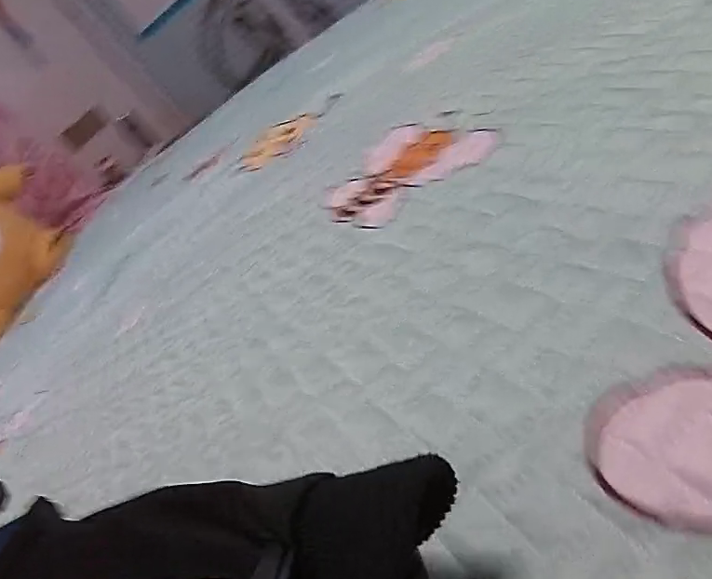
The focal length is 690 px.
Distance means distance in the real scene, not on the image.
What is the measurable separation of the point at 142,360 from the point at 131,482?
0.523 ft

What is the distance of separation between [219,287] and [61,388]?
22.1 centimetres

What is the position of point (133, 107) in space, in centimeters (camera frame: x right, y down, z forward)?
(-90.2, -76.9, 271.2)

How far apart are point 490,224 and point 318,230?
0.156 metres

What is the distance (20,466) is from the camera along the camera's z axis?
1.631ft

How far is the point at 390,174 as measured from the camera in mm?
413

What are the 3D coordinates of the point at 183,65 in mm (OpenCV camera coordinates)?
(-696, -936, 2717)

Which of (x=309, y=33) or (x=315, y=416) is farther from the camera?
(x=309, y=33)

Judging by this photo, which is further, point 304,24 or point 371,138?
point 304,24

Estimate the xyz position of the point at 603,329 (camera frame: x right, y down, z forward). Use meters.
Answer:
(0.068, 0.009, 0.183)

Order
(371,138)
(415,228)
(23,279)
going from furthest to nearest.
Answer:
(23,279), (371,138), (415,228)

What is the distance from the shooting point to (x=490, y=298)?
0.770ft

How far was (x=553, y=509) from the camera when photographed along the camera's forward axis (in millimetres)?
147

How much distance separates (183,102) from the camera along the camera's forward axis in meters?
2.830

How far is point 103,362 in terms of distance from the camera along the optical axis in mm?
534

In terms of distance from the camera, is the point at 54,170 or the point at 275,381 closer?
the point at 275,381

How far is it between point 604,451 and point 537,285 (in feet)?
0.266

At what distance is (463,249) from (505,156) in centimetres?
7.1

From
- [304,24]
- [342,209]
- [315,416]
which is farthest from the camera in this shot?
[304,24]

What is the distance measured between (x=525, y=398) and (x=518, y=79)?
27.0 centimetres

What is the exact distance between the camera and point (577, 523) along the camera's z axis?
0.458ft

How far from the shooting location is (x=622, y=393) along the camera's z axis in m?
0.160

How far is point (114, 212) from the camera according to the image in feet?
5.116
